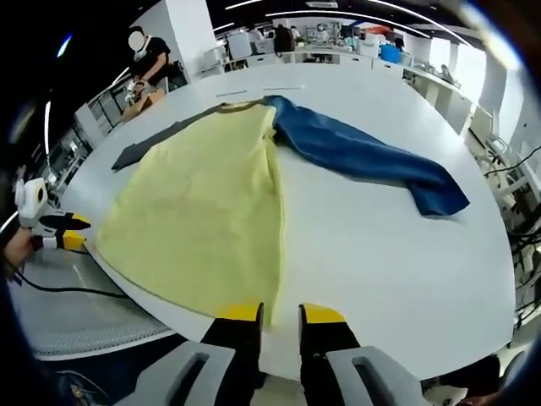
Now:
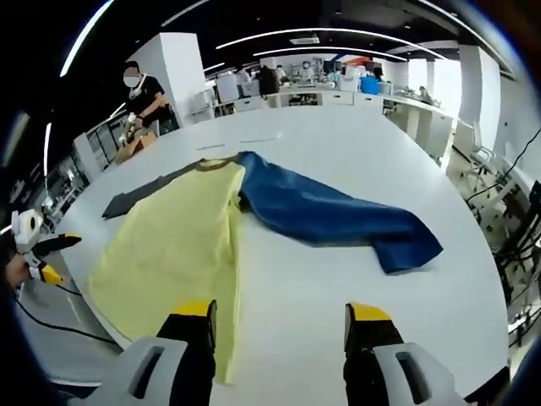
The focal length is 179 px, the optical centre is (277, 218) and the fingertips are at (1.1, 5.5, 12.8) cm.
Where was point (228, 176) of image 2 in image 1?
[257, 115]
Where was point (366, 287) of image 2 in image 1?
[406, 225]
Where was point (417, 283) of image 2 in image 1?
[450, 230]
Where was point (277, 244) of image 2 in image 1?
[319, 174]
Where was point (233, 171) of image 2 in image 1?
[262, 111]
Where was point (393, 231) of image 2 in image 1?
[427, 178]
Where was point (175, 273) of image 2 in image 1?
[204, 208]
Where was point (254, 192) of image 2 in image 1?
[290, 127]
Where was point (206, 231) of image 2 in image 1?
[239, 163]
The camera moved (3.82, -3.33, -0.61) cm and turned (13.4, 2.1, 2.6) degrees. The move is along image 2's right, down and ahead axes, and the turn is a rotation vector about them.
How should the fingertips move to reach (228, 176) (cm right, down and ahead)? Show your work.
Same point in image 1: (257, 115)
Lens distortion: large, but it has little effect on this depth
Without the rotation = (257, 115) rotated by (-13.4, -2.1, -2.6) degrees = (249, 166)
Disparity in x = 249 - 228 = 21 px
Pixels from centre = 249 - 277 = -28 px
Depth = (focal length * move right - pixels from centre * move ahead) / disparity = (179 * 3.82 - (-28) * (-0.61)) / 21 = (683.78 - 17.08) / 21 = 666.7 / 21 = 31.7 cm
Right of the camera ≈ -9.2 cm
Down from the camera ≈ -7.9 cm
Offset = (right, down, depth) - fingertips = (-9.2, -7.9, 31.7) - (1.1, 5.5, 12.8) = (-10.3, -13.4, 18.9) cm
Between the fingers? no
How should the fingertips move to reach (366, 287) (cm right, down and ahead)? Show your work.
Same point in image 1: (406, 225)
Lens distortion: too large to triangulate
Depth by eye ≈ 15.2 cm
Right of the camera ≈ 8.7 cm
Down from the camera ≈ 6.7 cm
Offset = (right, down, depth) - fingertips = (8.7, 6.7, 15.2) - (1.1, 5.5, 12.8) = (7.6, 1.2, 2.4) cm
Between the fingers? no
